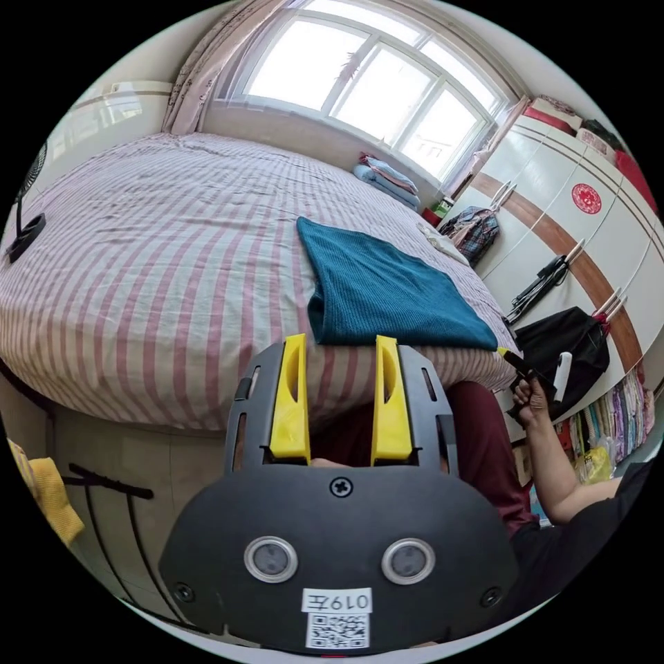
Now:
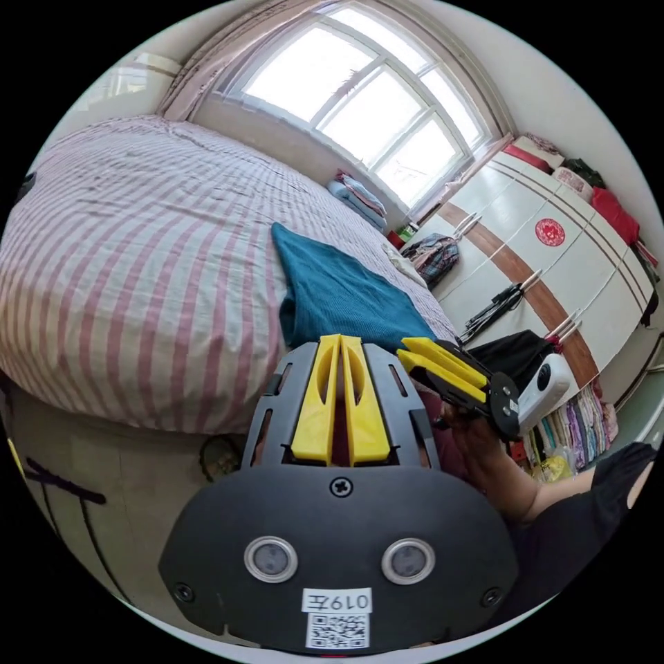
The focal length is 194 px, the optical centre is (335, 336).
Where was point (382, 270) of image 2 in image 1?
[418, 252]
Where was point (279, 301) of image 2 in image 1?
[307, 300]
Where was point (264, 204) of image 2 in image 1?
[287, 200]
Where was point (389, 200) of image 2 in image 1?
[418, 177]
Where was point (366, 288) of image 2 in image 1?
[402, 273]
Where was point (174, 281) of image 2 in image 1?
[200, 295]
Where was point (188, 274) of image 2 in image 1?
[214, 286]
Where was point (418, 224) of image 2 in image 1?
[453, 198]
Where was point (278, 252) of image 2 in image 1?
[305, 248]
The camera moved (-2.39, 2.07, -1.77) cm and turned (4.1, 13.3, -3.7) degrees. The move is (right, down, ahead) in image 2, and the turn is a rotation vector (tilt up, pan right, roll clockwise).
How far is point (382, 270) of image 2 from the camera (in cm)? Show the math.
In image 1: (418, 252)
Lens distortion: too large to triangulate
Depth ≈ 111.9 cm
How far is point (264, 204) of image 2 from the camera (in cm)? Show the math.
In image 1: (287, 200)
Lens distortion: too large to triangulate
Depth ≈ 68.7 cm
